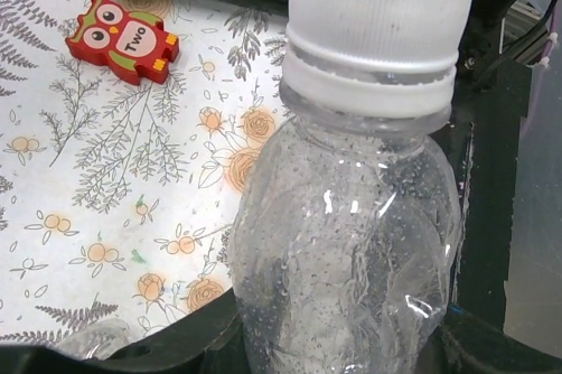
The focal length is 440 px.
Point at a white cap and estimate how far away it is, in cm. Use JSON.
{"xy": [372, 8], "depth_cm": 6.2}
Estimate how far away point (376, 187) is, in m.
0.078
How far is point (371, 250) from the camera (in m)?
0.080
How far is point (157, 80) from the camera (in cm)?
34.5
